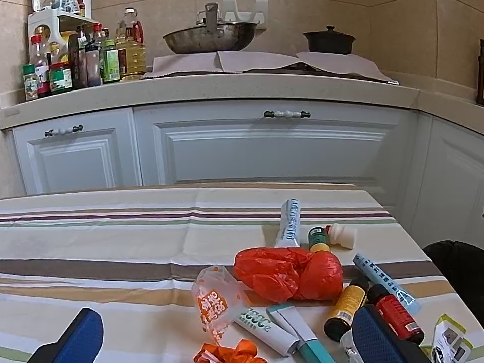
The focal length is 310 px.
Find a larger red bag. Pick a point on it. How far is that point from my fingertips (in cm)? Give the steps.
Where the fingertips would meet: pixel (225, 305), depth ≈ 13.1 cm
Larger red bag: pixel (281, 274), depth ≈ 26.5 cm
Ahead = object depth - fingertip depth = 26.5 - 13.1 = 13.4 cm
Right of the fingertips ≈ 4.9 cm
Down from the fingertips ≈ 0.8 cm
Total distance = √(ahead² + right² + down²) = √(13.4² + 4.9² + 0.8²) = 14.3 cm
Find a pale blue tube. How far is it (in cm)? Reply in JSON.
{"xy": [373, 272], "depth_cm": 27.9}
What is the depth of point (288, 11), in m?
1.056
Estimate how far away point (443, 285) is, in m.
0.270
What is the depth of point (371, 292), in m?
0.253
